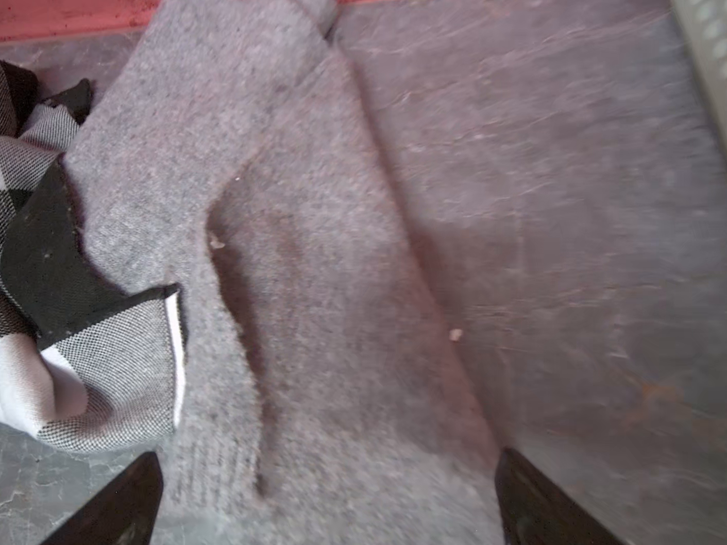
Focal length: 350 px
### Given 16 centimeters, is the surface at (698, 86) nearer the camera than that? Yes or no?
No.

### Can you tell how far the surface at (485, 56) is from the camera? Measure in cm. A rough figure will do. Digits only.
28

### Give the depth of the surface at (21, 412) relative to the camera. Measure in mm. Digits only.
186

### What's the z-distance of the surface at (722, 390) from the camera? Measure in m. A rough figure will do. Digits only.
0.19

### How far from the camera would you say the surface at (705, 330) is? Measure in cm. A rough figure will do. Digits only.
20

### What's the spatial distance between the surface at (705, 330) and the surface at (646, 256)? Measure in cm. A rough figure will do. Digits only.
4

